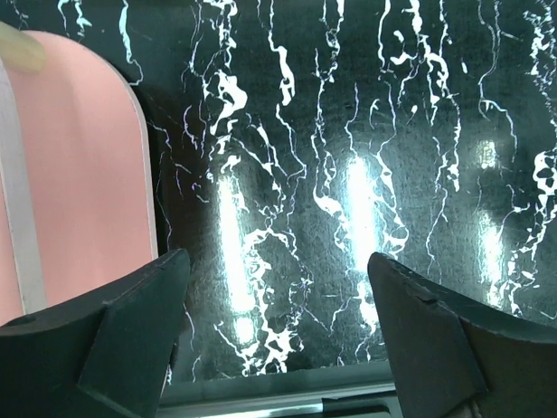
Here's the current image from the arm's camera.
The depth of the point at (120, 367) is 8.6 cm.
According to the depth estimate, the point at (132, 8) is 32.0 cm from the camera.
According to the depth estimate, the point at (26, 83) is 30.1 cm from the camera.
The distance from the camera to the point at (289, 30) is 32.3 cm.
